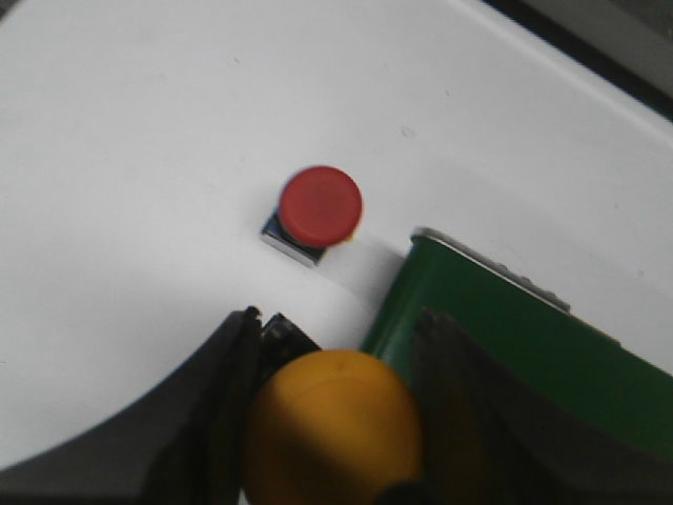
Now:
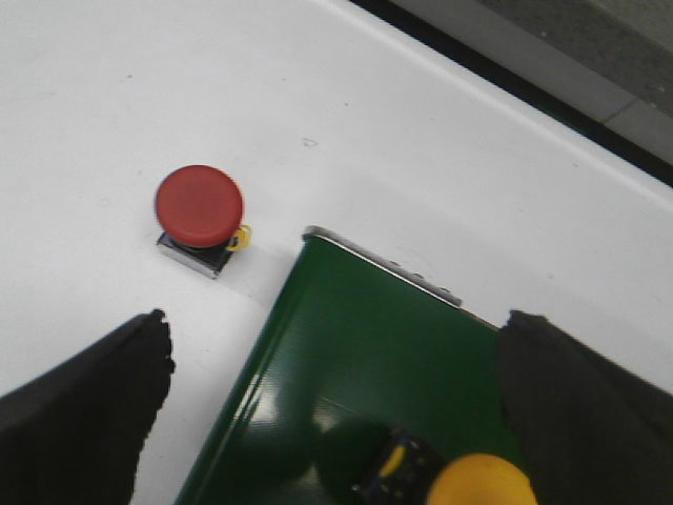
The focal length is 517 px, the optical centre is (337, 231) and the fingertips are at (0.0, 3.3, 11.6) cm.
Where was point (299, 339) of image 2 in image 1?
[405, 340]
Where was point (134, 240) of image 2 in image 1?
[235, 227]
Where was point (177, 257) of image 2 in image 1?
[277, 245]
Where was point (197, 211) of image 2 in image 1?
[317, 213]
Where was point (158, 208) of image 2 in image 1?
[282, 208]
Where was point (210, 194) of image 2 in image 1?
[333, 197]
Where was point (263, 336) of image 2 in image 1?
[370, 337]
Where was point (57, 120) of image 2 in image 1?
[164, 104]
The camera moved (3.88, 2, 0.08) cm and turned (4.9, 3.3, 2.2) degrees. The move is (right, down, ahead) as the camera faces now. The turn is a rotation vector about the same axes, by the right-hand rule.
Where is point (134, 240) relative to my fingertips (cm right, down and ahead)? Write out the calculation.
In image 1: (235, 227)
Lens distortion: small
Corrected for the turn = (235, 227) rotated by (-4.9, -3.3, -2.2) degrees = (204, 276)
Disparity in x = 204 − 134 = 70 px
Pixels from centre = 204 − 337 = -133 px
Depth = (focal length × move right − pixels from centre × move ahead) / disparity = (517 × 3.88 − (-133) × 0.08) / 70 = (2005.96 − (-10.64)) / 70 = 2016.6 / 70 = 28.8 cm
Right of the camera = (x − centre x) × depth / focal length = (134 − 337) × 28.8 / 517 = -11.3 cm
Down from the camera = (y − centre y) × depth / focal length = (240 − 231) × 28.8 / 517 = 0.5 cm
From the fingertips = (right, down, depth) − fingertips = (-11.3, 0.5, 28.8) − (0.0, 3.3, 11.6) = (-11.3, -2.8, 17.2) cm
Between the fingers? no
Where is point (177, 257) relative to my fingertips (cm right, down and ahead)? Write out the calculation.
In image 1: (277, 245)
Lens distortion: small
Corrected for the turn = (277, 245) rotated by (-4.9, -3.3, -2.2) degrees = (248, 293)
Disparity in x = 248 − 177 = 71 px
Pixels from centre = 248 − 337 = -89 px
Depth = (focal length × move right − pixels from centre × move ahead) / disparity = (517 × 3.88 − (-89) × 0.08) / 71 = (2005.96 − (-7.12)) / 71 = 2013.08 / 71 = 28.4 cm
Right of the camera = (x − centre x) × depth / focal length = (177 − 337) × 28.4 / 517 = -8.8 cm
Down from the camera = (y − centre y) × depth / focal length = (257 − 231) × 28.4 / 517 = 1.4 cm
From the fingertips = (right, down, depth) − fingertips = (-8.8, 1.4, 28.4) − (0.0, 3.3, 11.6) = (-8.8, -1.9, 16.8) cm
Between the fingers? no
